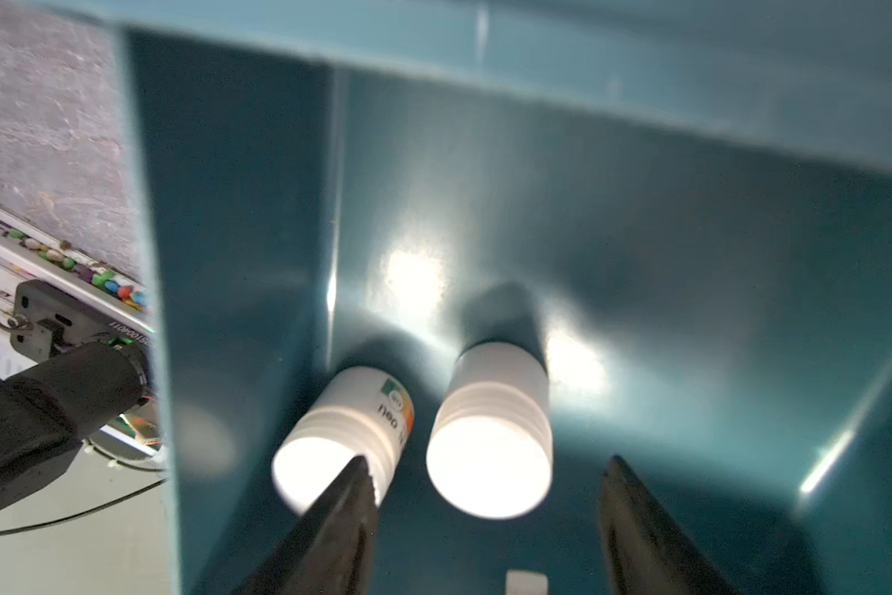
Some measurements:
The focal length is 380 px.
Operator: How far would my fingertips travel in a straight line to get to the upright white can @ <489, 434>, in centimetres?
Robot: 1.1 cm
